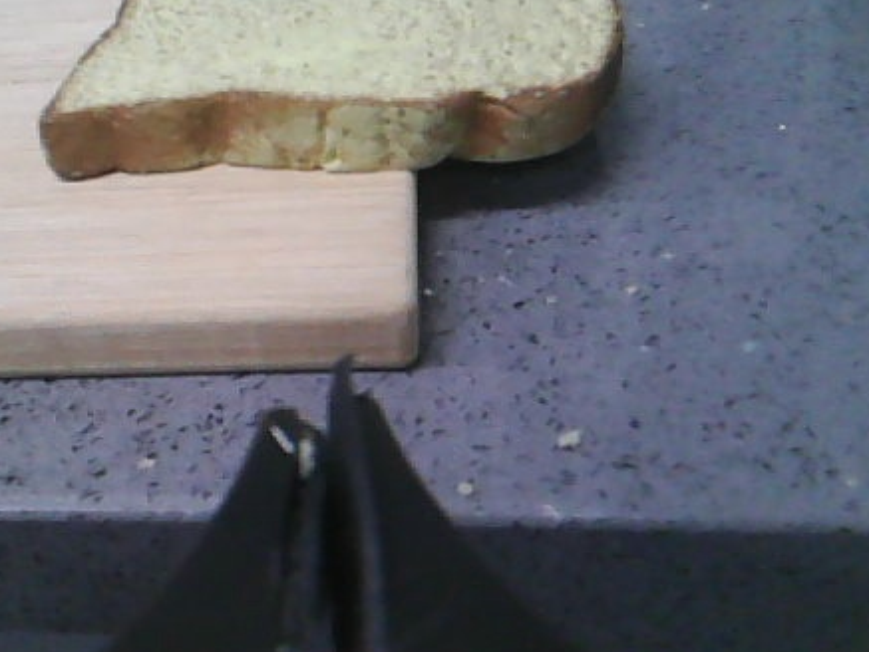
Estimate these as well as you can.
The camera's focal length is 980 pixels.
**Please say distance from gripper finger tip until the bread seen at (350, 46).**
16.3 cm

